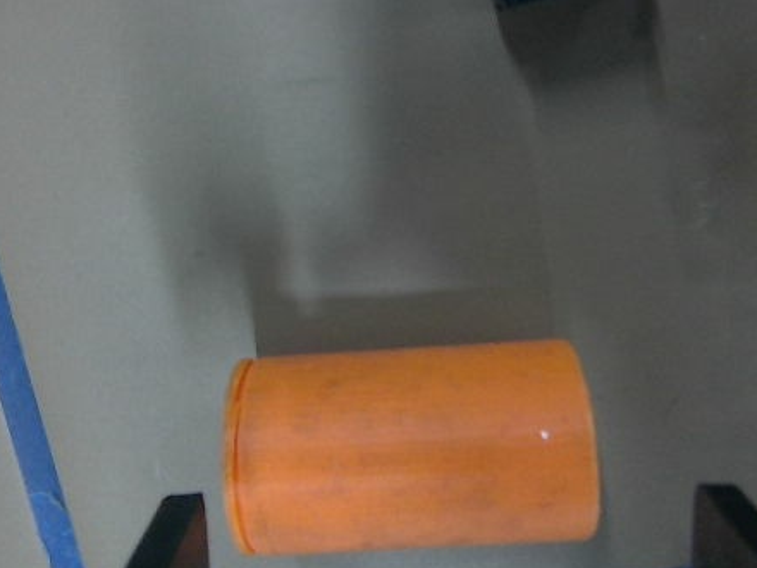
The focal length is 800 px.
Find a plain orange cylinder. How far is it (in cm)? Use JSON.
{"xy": [413, 469], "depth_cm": 16.9}
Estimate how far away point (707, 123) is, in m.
0.198
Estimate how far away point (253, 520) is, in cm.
17.2
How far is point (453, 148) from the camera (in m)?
0.201
